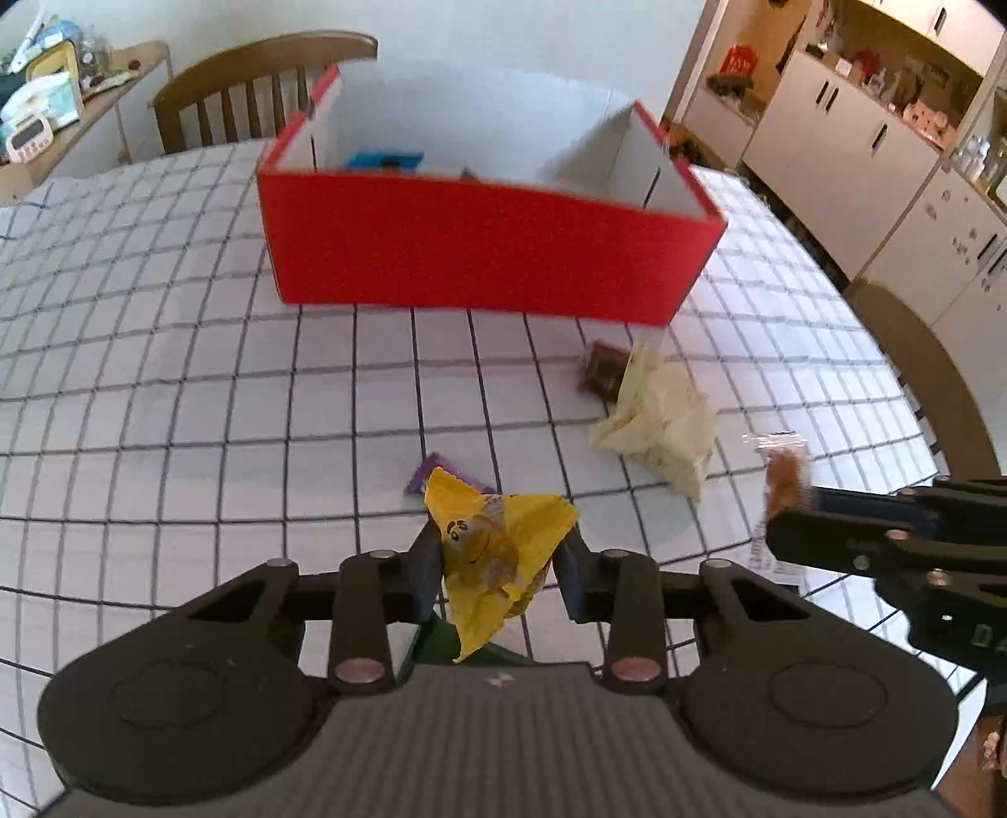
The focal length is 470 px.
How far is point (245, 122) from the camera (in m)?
0.688
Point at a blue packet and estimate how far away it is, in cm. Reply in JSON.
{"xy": [384, 160], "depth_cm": 30.7}
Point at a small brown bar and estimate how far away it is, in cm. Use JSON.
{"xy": [604, 365], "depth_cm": 27.8}
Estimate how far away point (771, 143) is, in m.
1.833
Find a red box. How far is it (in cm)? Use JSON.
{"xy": [484, 252], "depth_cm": 26.4}
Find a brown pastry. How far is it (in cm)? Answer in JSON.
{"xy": [783, 475], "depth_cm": 14.9}
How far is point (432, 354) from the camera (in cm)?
29.0
